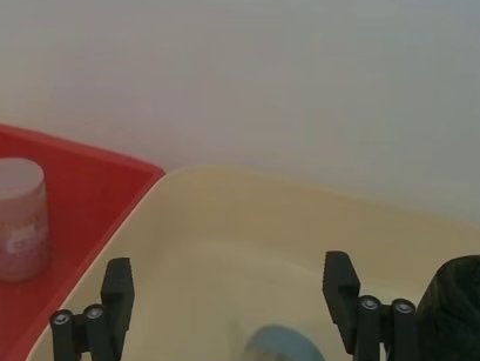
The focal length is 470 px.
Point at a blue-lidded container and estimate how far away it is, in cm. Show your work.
Location: (283, 345)
Edge pixels: (248, 340), (320, 351)
Size in pixels = √((320 - 248)² + (351 - 340)²) = 73 px
True size ≈ 5.0 cm
Distance from the camera = focal length · true size / size in pixels = 470 · 5.0 / 73 = 32.2 cm
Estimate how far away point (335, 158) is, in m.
0.412
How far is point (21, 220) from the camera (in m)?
0.308
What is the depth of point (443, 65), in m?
0.355
